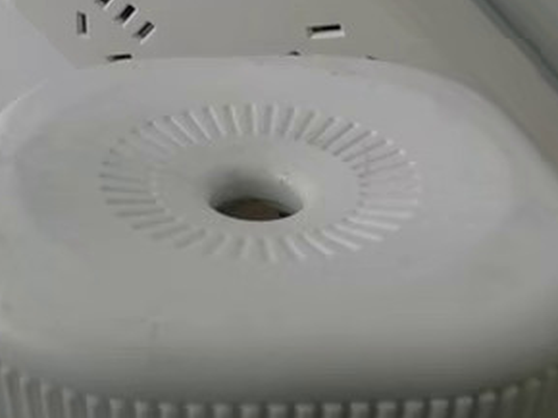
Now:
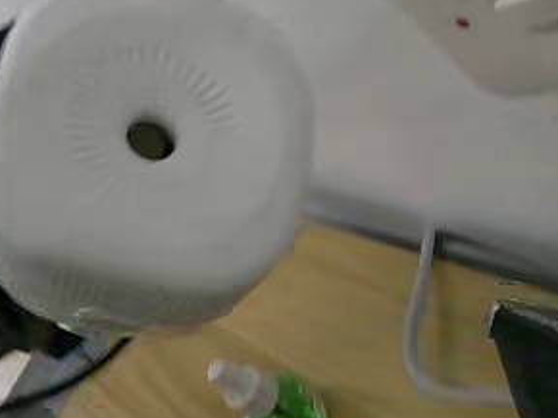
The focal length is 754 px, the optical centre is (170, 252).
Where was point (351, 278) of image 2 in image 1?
out of view
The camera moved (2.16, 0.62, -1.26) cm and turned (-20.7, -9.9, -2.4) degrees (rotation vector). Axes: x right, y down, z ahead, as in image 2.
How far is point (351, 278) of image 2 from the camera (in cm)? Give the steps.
Same point in image 1: out of view, so can't triangulate
Depth ≈ 48.4 cm
